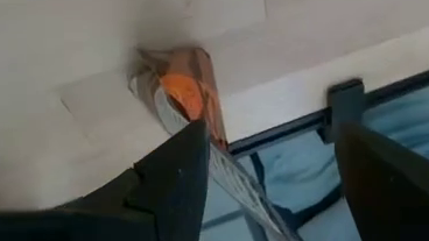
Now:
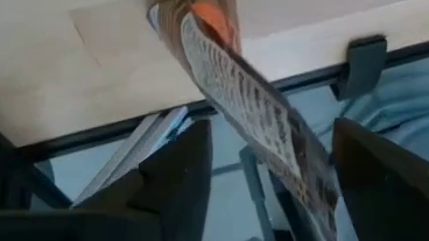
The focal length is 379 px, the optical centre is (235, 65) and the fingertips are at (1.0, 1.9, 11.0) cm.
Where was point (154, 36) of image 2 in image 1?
[137, 104]
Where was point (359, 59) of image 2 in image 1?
[340, 103]
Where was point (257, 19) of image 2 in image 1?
[234, 76]
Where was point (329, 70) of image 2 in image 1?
[312, 116]
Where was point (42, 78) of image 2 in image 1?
[32, 154]
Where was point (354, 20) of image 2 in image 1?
[329, 67]
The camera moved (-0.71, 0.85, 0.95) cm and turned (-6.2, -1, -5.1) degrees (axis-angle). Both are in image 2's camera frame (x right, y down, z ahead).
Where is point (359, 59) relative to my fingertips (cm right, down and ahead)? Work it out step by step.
Same point in image 1: (340, 103)
Lens distortion: small
Without the rotation = (340, 103) rotated by (6.2, 1, 5.1) degrees = (344, 71)
Shift in x = 344 - 359 = -15 px
Pixels from centre = 344 - 235 = 109 px
Depth = (focal length · move right - pixels from centre · move ahead) / shift = (379 · (-0.71) - 109 · 0.95) / (-15) = (-269.09 - 103.55) / (-15) = -372.64 / (-15) = 24.8 cm
Right of the camera = (x - centre x) · depth / focal length = (359 - 235) · 24.8 / 379 = 8.1 cm
Down from the camera = (y - centre y) · depth / focal length = (59 - 65) · 24.8 / 379 = -0.4 cm
Offset = (right, down, depth) - fingertips = (8.1, -0.4, 24.8) - (1.0, 1.9, 11.0) = (7.1, -2.3, 13.8) cm
Between the fingers? no
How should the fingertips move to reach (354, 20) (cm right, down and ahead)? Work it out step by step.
Same point in image 1: (329, 67)
Lens distortion: small
Without the rotation = (329, 67) rotated by (6.2, 1, 5.1) degrees = (338, 35)
Shift in x = 338 - 354 = -16 px
Pixels from centre = 338 - 235 = 103 px
Depth = (focal length · move right - pixels from centre · move ahead) / shift = (379 · (-0.71) - 103 · 0.95) / (-16) = (-269.09 - 97.85) / (-16) = -366.94 / (-16) = 22.9 cm
Right of the camera = (x - centre x) · depth / focal length = (354 - 235) · 22.9 / 379 = 7.2 cm
Down from the camera = (y - centre y) · depth / focal length = (20 - 65) · 22.9 / 379 = -2.7 cm
Offset = (right, down, depth) - fingertips = (7.2, -2.7, 22.9) - (1.0, 1.9, 11.0) = (6.2, -4.6, 11.9) cm
Between the fingers? no
